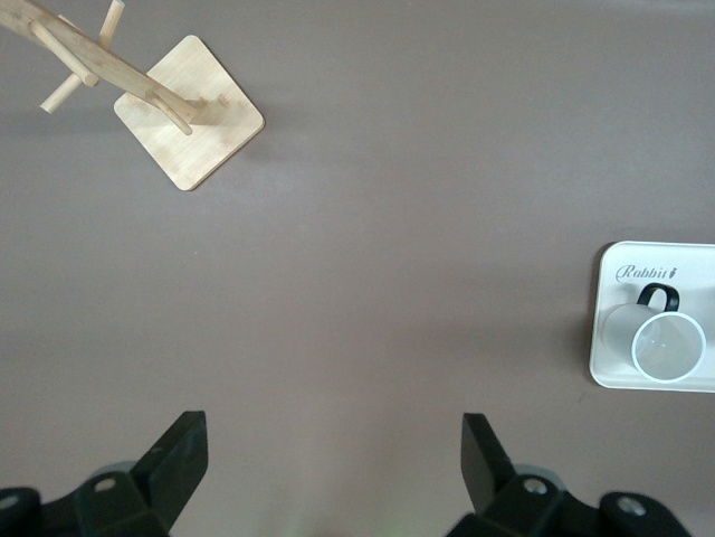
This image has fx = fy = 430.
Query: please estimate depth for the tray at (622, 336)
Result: 59.2cm
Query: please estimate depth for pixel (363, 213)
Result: 63.5cm
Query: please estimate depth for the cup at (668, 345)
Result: 62.2cm
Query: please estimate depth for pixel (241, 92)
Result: 61.0cm
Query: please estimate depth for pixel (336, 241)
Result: 64.0cm
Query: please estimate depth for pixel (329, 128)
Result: 62.2cm
